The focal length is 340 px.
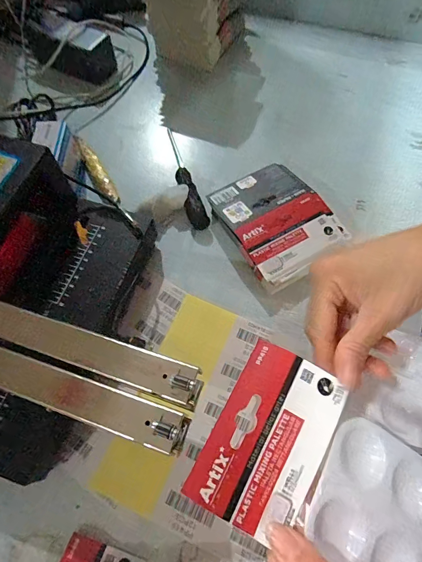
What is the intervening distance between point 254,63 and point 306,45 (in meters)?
0.10

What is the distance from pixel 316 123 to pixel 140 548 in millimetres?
526

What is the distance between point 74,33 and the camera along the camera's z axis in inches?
19.08

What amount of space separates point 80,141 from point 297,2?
0.42 m

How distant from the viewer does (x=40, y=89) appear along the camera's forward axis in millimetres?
509

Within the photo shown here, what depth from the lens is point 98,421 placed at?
21.7cm

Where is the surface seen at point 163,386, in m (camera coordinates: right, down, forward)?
(-0.031, 0.069, 0.222)

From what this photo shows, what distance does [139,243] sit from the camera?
38.4 cm

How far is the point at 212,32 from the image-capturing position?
1.632 feet

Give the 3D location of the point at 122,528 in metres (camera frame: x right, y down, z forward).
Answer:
(-0.074, 0.207, 0.283)

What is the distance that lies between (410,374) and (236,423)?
16.3 cm

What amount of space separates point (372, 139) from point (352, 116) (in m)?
0.05

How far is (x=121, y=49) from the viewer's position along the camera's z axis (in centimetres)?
53.7

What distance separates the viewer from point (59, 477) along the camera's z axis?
299 mm

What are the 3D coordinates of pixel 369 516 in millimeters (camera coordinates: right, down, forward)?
(93, 137, 197)

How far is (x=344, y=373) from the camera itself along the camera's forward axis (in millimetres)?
212

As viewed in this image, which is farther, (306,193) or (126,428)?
(306,193)

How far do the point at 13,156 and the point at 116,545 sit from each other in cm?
34.2

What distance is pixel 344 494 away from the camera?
0.652 feet

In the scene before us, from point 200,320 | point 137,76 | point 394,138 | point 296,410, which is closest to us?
point 296,410

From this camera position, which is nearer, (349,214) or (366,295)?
(366,295)

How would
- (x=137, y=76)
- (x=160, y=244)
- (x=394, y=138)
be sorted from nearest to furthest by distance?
(x=160, y=244)
(x=394, y=138)
(x=137, y=76)

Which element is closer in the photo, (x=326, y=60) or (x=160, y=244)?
(x=160, y=244)
